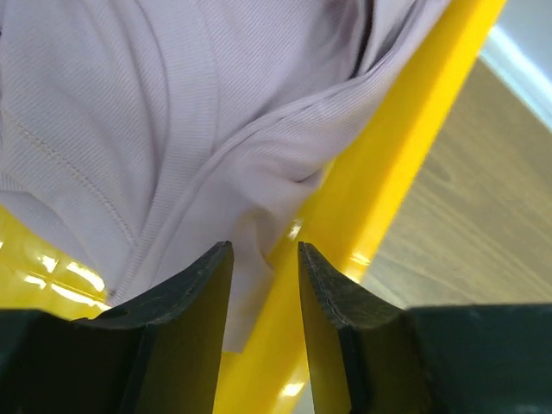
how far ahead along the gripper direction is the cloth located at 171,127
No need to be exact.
The gripper's remaining advance to be level with the cloth is 5 cm.
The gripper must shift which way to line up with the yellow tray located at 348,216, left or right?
The yellow tray located at 348,216 is positioned to the gripper's right.
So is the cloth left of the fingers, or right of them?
To line up with the cloth, the gripper must shift left.
